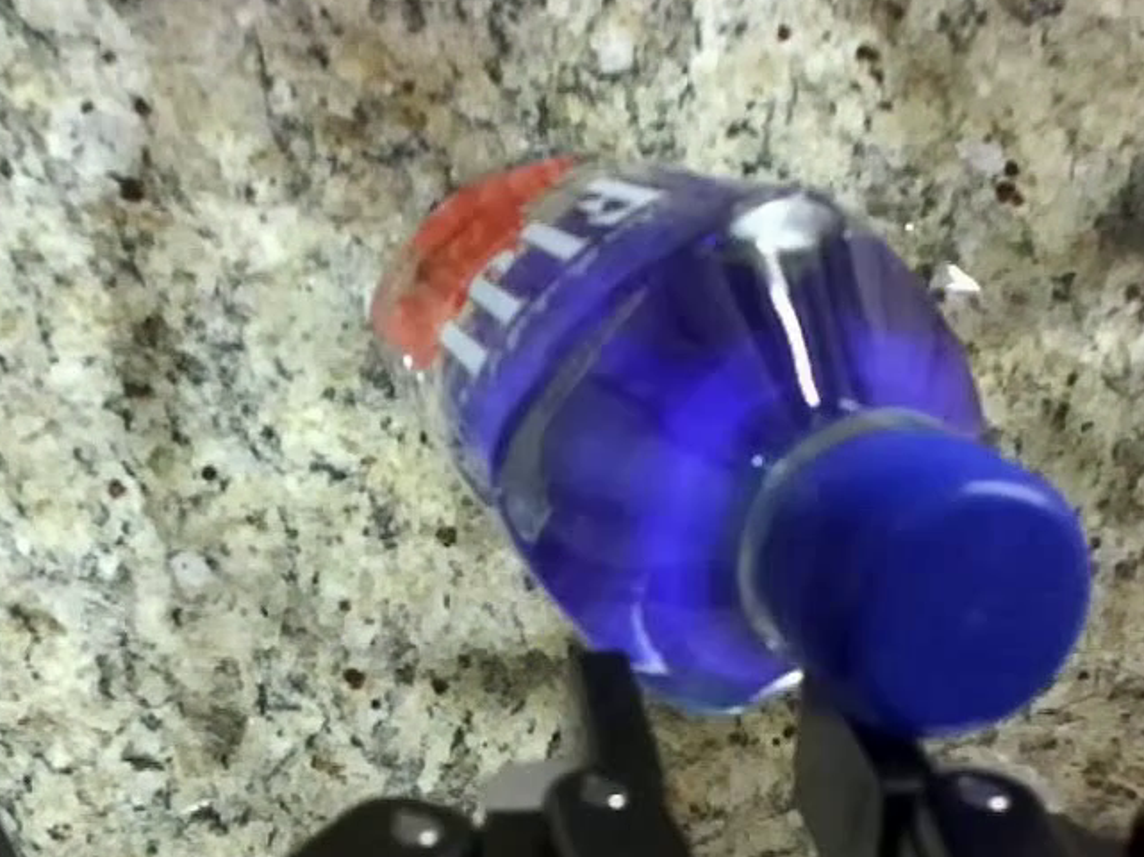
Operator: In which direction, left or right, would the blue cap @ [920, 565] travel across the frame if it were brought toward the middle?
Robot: left
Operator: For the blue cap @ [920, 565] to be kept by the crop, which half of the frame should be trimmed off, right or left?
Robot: left
